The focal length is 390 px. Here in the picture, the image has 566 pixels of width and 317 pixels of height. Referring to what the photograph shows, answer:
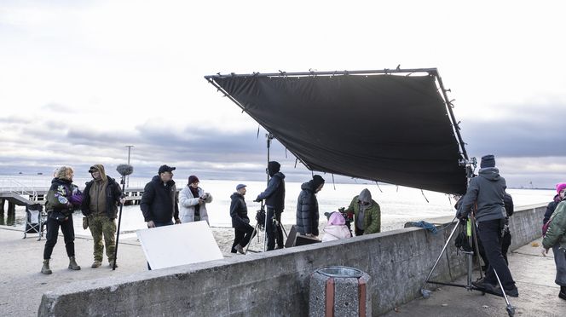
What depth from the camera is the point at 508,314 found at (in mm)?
5207

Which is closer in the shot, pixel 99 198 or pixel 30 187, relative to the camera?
pixel 99 198

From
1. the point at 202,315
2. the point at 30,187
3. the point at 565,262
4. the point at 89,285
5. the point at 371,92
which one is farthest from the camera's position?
the point at 30,187

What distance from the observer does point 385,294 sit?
17.1 ft

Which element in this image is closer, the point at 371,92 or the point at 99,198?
the point at 371,92

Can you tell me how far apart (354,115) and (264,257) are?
2589mm

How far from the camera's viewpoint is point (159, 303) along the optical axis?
2887 millimetres

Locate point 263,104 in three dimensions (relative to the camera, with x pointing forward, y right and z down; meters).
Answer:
(5.96, -0.30, -0.83)

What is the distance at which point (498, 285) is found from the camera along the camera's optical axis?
20.1 feet

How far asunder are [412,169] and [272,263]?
376 centimetres

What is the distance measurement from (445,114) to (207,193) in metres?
4.95

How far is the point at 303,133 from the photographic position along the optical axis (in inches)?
261

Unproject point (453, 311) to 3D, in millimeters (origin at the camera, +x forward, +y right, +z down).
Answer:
(5273, 2313, 2081)

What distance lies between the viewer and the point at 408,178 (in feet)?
23.7

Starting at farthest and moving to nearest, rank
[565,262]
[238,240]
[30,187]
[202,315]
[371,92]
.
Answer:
[30,187]
[238,240]
[565,262]
[371,92]
[202,315]

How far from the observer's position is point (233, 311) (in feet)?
11.0

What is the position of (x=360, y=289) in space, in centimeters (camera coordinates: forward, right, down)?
(366, 74, 124)

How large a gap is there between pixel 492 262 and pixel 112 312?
16.7 ft

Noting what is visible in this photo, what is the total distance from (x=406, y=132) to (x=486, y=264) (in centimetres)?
341

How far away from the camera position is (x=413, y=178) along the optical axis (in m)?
7.15

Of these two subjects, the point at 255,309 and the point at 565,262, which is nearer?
the point at 255,309

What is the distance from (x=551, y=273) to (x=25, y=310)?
30.6 feet

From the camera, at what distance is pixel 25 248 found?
30.8 feet
